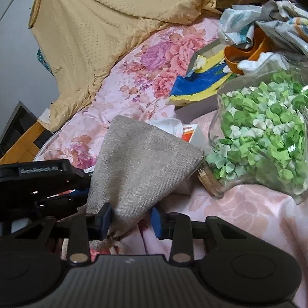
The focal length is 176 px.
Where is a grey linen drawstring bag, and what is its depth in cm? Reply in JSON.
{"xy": [140, 165], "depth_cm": 16.7}
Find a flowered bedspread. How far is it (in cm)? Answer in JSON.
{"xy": [135, 75], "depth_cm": 55.3}
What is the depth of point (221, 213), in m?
0.135
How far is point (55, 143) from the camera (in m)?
0.485
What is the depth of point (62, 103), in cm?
79.5
